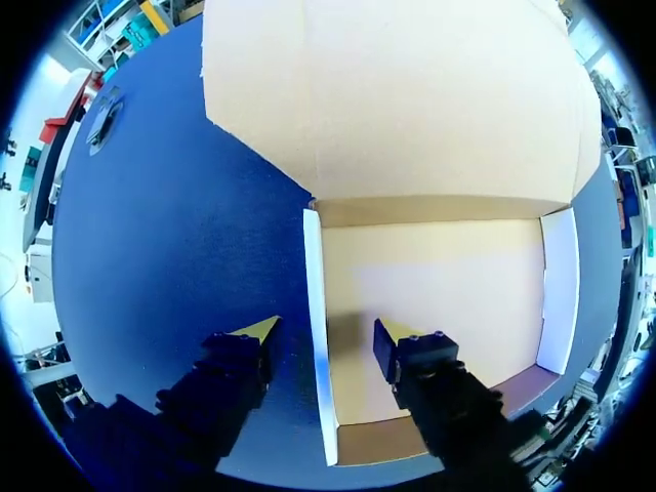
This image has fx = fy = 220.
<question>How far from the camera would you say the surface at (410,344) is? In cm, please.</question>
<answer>~7.3 centimeters</answer>
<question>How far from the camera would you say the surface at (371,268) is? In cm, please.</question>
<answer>~11.9 centimeters</answer>
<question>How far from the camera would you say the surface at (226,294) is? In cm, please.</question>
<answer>~12.0 centimeters</answer>
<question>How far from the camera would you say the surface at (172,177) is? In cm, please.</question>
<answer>~13.0 centimeters</answer>
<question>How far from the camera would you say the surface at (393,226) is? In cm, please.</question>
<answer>~12.1 centimeters</answer>
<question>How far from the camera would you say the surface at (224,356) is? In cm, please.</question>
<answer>~7.1 centimeters</answer>
